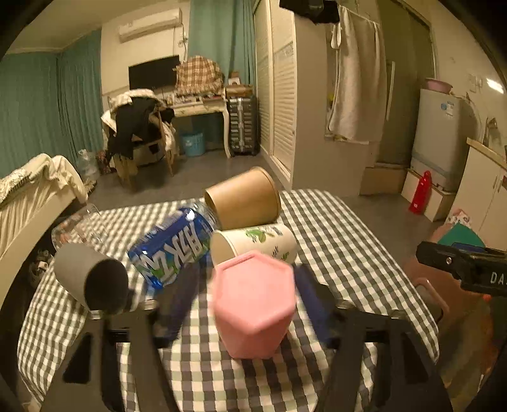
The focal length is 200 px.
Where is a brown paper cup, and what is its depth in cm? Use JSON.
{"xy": [245, 201], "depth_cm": 25.6}
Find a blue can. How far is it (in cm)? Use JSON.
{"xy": [176, 242], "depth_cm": 19.2}
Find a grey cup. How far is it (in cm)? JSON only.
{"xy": [95, 279], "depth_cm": 18.5}
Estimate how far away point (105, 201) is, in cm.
150.7
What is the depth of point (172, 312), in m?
0.068
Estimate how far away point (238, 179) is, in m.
0.270
